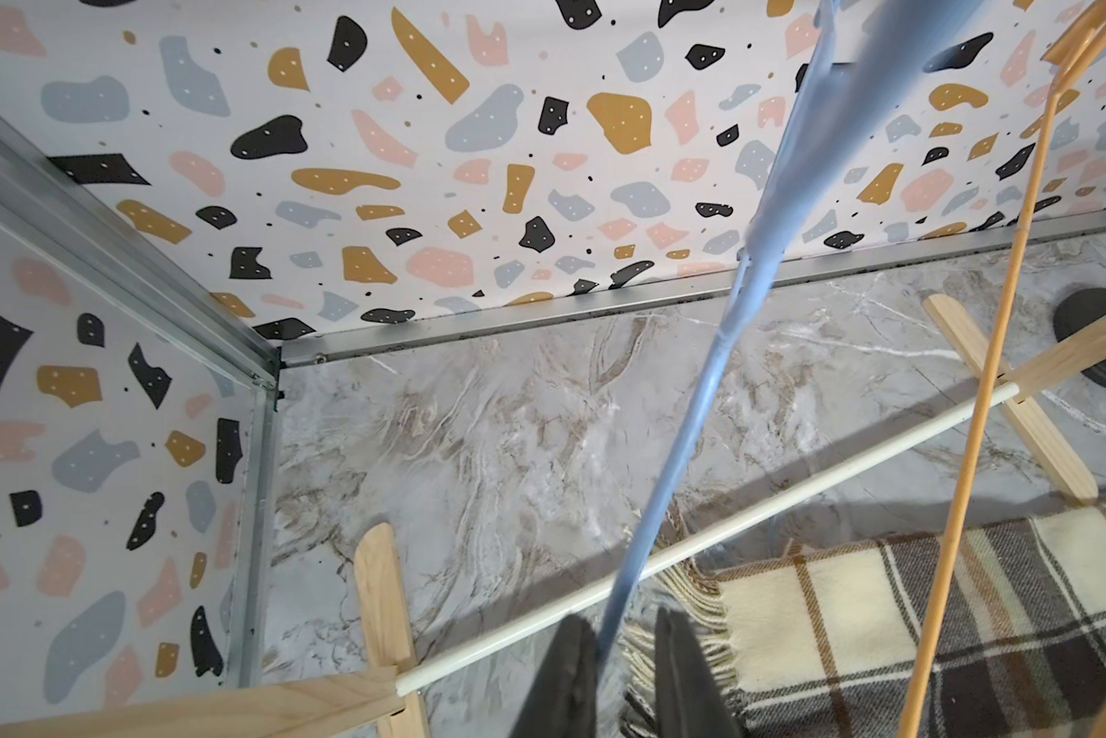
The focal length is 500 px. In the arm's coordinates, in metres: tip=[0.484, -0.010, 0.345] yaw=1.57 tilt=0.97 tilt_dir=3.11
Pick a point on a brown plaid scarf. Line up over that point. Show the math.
Brown plaid scarf: at (811, 620)
Spot straight below the gripper: (606, 645)
Offset right in the image ≈ 0.148 m
Offset up in the image ≈ 0.014 m
Image right, in the arm's axes = (cos(yaw), sin(yaw)) = (cos(1.57), sin(1.57)) = (0.001, 1.000)
Image up, in the arm's axes = (-sin(yaw), cos(yaw)) = (-1.000, 0.001)
Move = offset right * image right + offset up * image up = 0.148 * (0.001, 1.000) + 0.014 * (-1.000, 0.001) = (-0.014, 0.148) m
Goal = tip + move = (0.484, -0.010) + (-0.014, 0.148) = (0.470, 0.138) m
Distance to move = sqrt((-0.014)^2 + 0.148^2) = 0.149 m
Lined up before moving (within 0.02 m)? 0.149 >= 0.02, so no
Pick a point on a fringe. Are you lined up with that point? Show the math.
Fringe: at (683, 580)
Spot straight below the gripper: (606, 645)
Offset right in the image ≈ 0.060 m
Offset up in the image ≈ 0.042 m
Image right, in the arm's axes = (cos(yaw), sin(yaw)) = (cos(1.57), sin(1.57)) = (0.001, 1.000)
Image up, in the arm's axes = (-sin(yaw), cos(yaw)) = (-1.000, 0.001)
Move = offset right * image right + offset up * image up = 0.060 * (0.001, 1.000) + 0.042 * (-1.000, 0.001) = (-0.042, 0.060) m
Goal = tip + move = (0.484, -0.010) + (-0.042, 0.060) = (0.442, 0.050) m
Distance to move = sqrt((-0.042)^2 + 0.060^2) = 0.073 m
Lined up (within 0.02 m)? 0.073 >= 0.02, so no
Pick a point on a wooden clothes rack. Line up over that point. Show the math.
Wooden clothes rack: at (205, 736)
Spot straight below the gripper: (606, 645)
Offset right in the image ≈ -0.148 m
Offset up in the image ≈ -0.028 m
Image right, in the arm's axes = (cos(yaw), sin(yaw)) = (cos(1.57), sin(1.57)) = (0.001, 1.000)
Image up, in the arm's axes = (-sin(yaw), cos(yaw)) = (-1.000, 0.001)
Move = offset right * image right + offset up * image up = -0.148 * (0.001, 1.000) + (-0.028) * (-1.000, 0.001) = (0.028, -0.148) m
Goal = tip + move = (0.484, -0.010) + (0.028, -0.148) = (0.512, -0.158) m
Distance to move = sqrt(0.028^2 + (-0.148)^2) = 0.151 m
Lined up before moving (within 0.02 m)? 0.151 >= 0.02, so no
